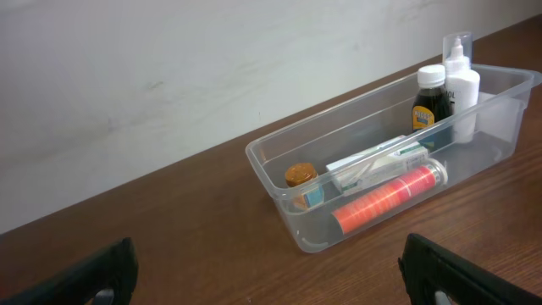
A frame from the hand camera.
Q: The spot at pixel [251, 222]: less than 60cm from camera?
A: yes
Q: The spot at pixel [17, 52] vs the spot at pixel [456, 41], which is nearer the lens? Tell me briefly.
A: The spot at pixel [456, 41] is in front.
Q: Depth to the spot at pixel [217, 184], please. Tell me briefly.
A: The spot at pixel [217, 184] sits about 49.3cm away.
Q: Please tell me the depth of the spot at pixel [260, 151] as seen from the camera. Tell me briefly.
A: I'd estimate 35.9cm.
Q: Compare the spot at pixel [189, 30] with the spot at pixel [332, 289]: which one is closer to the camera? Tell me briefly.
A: It looks like the spot at pixel [332, 289] is nearer.
